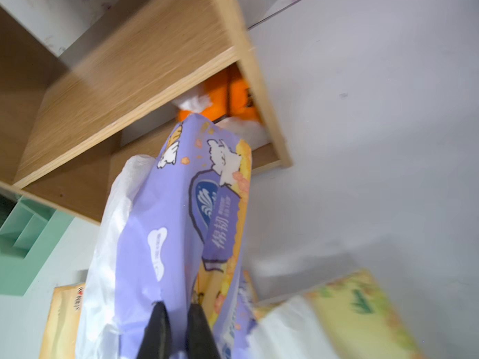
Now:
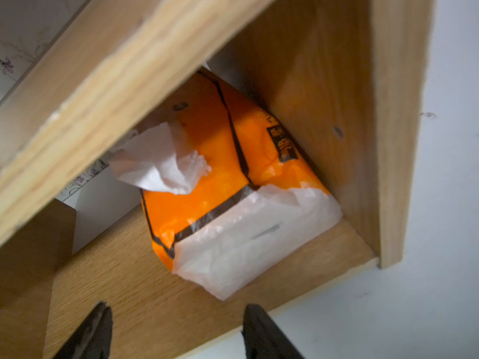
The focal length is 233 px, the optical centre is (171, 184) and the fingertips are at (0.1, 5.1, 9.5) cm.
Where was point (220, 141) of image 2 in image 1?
[218, 95]
